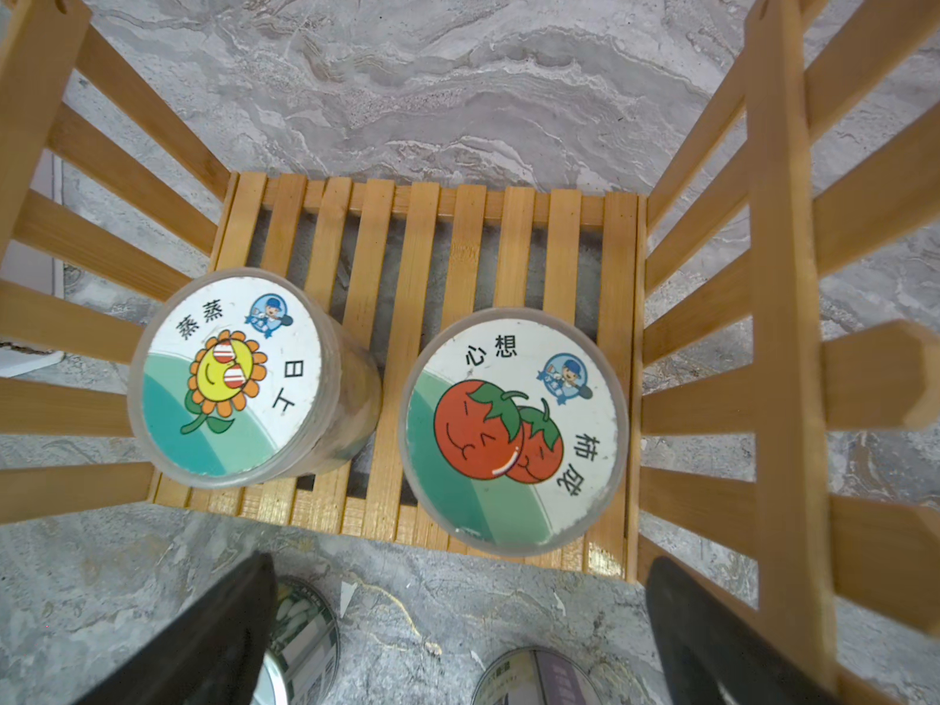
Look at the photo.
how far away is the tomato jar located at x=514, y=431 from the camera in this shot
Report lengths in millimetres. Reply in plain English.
It's about 144 mm away.
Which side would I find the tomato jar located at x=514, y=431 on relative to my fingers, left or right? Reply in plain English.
Easy: right.
